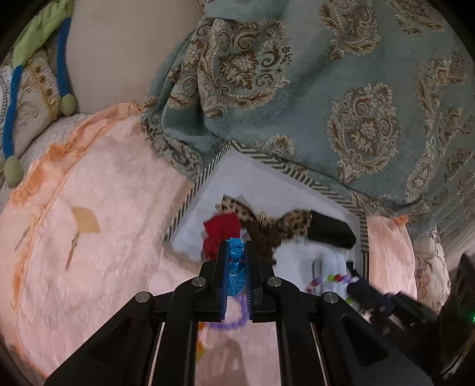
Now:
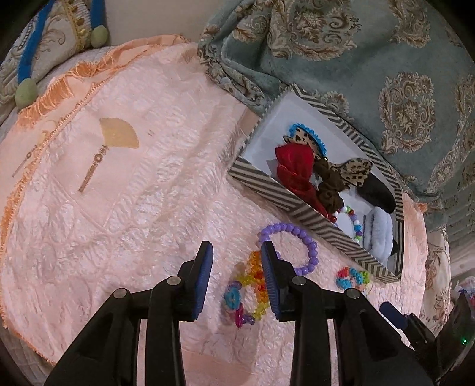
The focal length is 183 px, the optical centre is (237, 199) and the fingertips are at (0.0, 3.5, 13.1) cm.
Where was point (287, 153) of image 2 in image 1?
[213, 227]
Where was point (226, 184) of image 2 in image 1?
[165, 260]
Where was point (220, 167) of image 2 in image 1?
[157, 247]
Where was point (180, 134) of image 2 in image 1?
[129, 218]
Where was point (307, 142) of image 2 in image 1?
[235, 209]
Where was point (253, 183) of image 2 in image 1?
[184, 259]
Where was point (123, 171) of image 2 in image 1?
[92, 253]
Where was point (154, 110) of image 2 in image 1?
[109, 196]
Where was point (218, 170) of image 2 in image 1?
[156, 250]
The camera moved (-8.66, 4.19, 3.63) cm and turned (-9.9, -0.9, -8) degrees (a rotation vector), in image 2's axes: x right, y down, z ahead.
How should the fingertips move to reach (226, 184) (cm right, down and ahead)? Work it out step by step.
In image 1: (165, 260)
Lens distortion: too large to triangulate
Depth: about 18.7 cm
Right of the camera = (x - centre x) * depth / focal length = (226 - 237) * 18.7 / 183 = -1.1 cm
Down from the camera = (y - centre y) * depth / focal length = (184 - 199) * 18.7 / 183 = -1.5 cm
From the fingertips = (right, down, depth) - fingertips = (-1.1, -1.5, 18.7) - (0.0, 3.5, 13.1) = (-1.1, -5.0, 5.6) cm
Between the fingers? no
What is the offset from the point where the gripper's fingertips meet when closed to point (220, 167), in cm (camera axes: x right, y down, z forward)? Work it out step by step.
In image 1: (157, 247)
Lens distortion: too large to triangulate
Depth: about 18.3 cm
Right of the camera = (x - centre x) * depth / focal length = (220 - 237) * 18.3 / 183 = -1.7 cm
Down from the camera = (y - centre y) * depth / focal length = (167 - 199) * 18.3 / 183 = -3.2 cm
From the fingertips = (right, down, depth) - fingertips = (-1.7, -3.2, 18.3) - (0.0, 3.5, 13.1) = (-1.7, -6.7, 5.2) cm
Between the fingers? no
